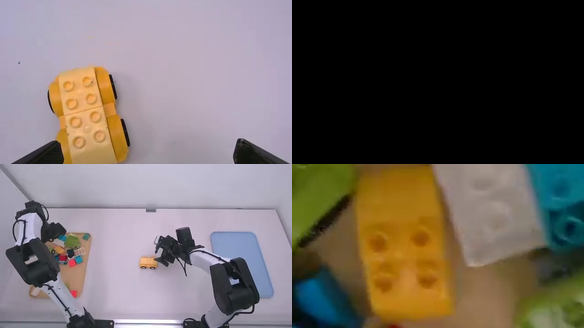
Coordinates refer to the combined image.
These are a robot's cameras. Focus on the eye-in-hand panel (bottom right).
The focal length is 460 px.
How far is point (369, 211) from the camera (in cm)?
17.7
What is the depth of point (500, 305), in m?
0.204
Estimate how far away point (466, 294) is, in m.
0.203
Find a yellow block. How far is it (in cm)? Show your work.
Location: (402, 243)
Edges: (393, 168), (412, 320)
Size in pixels = sqrt((412 - 393)^2 + (320 - 168)^2) = 153 px
Physical size: about 6.2 cm
Distance = focal length * physical size / size in pixels = 460 * 6.2 / 153 = 18.6 cm
